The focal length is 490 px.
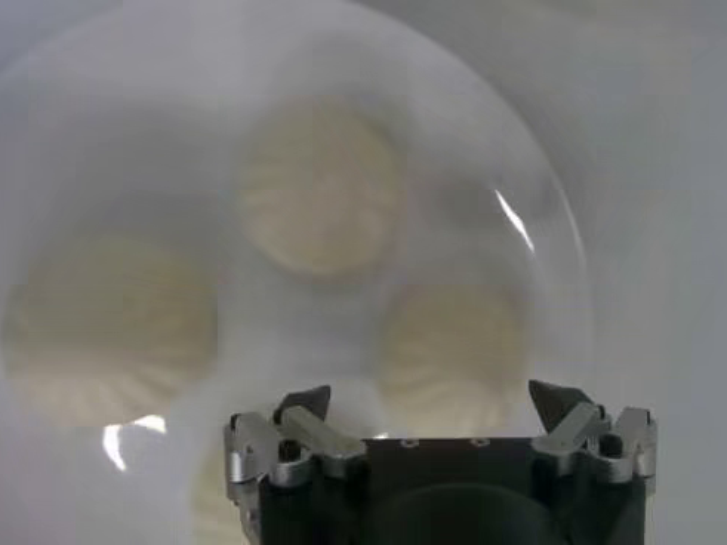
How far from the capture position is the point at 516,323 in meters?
0.26

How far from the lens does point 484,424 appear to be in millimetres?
260

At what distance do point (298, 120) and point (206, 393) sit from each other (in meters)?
0.14

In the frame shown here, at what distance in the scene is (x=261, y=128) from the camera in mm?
238

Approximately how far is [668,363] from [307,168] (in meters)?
0.26

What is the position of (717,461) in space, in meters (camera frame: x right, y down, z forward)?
(0.242, 0.129, 0.307)

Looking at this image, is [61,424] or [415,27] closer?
[61,424]

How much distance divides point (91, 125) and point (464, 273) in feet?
0.61

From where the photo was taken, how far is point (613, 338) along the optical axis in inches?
11.33

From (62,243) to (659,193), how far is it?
1.079 ft

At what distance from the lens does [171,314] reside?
9.16 inches

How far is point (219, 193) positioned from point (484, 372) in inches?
6.44

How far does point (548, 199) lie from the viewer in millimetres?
256

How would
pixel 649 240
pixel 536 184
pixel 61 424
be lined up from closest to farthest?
1. pixel 61 424
2. pixel 536 184
3. pixel 649 240

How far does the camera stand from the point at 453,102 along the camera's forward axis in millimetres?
250

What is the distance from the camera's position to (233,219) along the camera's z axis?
0.782 feet

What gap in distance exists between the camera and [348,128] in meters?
0.25

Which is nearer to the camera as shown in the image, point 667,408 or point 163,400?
point 163,400

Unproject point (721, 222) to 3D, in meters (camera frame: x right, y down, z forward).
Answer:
(0.241, -0.034, 0.305)

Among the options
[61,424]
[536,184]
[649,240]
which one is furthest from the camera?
[649,240]

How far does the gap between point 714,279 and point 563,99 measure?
16.0 cm

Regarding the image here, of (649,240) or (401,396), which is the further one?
(649,240)

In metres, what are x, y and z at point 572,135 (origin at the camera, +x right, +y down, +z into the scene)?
(0.125, -0.082, 0.282)
